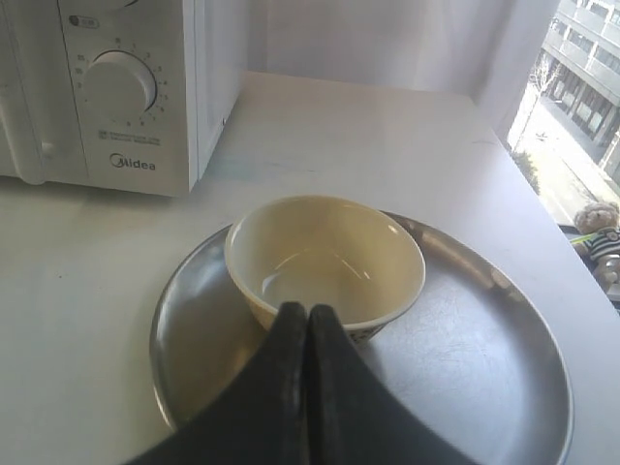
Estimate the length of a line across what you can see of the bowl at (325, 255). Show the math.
Actual size ~ 13.0 cm
Edges: (225, 260), (425, 266)
Apparent size = sqrt((425 - 225)**2 + (266 - 260)**2) = 200 px
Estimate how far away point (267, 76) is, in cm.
72.5
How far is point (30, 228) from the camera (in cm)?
38.6
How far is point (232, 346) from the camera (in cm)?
31.1
